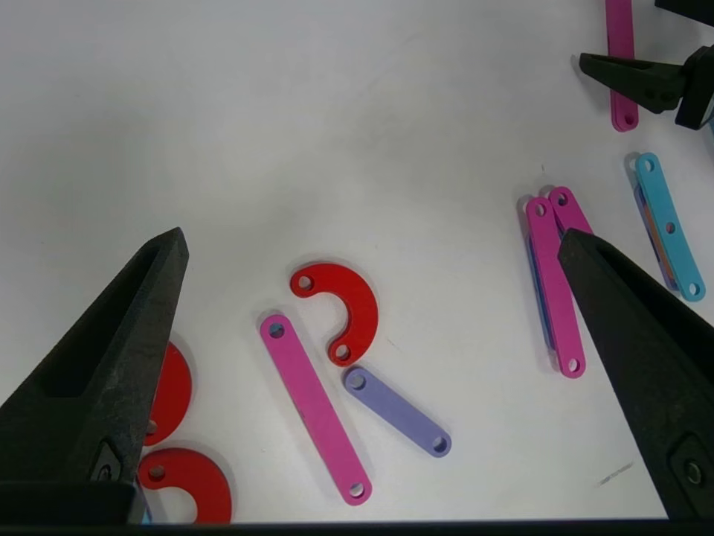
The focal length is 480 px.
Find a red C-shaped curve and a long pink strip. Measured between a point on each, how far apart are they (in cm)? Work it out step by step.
Red C-shaped curve: pixel (319, 278), depth ≈ 30.9 cm
Long pink strip: pixel (541, 217), depth ≈ 33.9 cm
Difference across the image ≈ 16.1 cm
Depth difference = 33.9 − 30.9 = 3.0 cm
Distance = √(difference across the image² + depth difference²) = √(16.1² + 3.0²) = 16.4 cm
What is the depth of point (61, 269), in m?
0.28
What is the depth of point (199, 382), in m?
0.29
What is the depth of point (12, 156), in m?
0.28
